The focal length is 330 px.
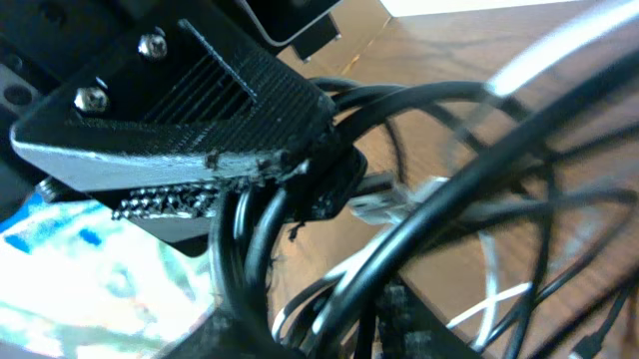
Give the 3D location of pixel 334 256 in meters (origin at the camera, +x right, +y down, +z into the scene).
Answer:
(0.029, 0.124, 0.512)

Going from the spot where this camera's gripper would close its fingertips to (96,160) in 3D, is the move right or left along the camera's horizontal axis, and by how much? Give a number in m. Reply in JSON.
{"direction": "left", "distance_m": 0.048}

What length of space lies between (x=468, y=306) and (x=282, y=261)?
366mm

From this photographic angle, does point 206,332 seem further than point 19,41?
No

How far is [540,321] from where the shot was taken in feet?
0.887

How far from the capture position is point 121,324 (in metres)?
1.008

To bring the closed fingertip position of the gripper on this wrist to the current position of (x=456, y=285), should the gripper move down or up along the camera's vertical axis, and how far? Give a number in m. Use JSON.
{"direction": "down", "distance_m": 0.079}

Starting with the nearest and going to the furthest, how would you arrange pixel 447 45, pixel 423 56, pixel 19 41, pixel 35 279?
pixel 19 41
pixel 447 45
pixel 423 56
pixel 35 279

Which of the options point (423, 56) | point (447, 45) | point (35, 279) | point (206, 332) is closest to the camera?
point (206, 332)

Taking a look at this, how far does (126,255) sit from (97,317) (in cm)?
23.5

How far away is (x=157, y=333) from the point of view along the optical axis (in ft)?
3.491

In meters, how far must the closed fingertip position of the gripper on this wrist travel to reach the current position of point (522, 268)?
0.288

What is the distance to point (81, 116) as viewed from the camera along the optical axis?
79mm

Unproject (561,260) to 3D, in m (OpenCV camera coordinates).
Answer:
(0.216, 0.073, 0.282)

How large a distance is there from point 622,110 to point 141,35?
1.349 ft

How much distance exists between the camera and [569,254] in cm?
28.1

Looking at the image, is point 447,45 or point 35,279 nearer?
point 447,45

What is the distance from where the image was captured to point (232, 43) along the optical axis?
2.99 inches

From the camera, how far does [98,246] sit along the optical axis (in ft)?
2.930

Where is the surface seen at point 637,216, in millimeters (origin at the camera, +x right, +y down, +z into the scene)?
(260, 31, 260)

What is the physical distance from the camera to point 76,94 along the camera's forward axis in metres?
0.081

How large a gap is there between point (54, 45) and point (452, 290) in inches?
14.45

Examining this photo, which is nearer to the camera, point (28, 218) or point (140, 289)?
point (28, 218)

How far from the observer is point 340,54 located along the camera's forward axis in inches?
34.04

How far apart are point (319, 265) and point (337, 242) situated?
0.161ft

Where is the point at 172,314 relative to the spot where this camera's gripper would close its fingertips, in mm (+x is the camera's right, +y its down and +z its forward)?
(-470, 411, 955)

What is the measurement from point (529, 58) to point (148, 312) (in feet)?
3.842
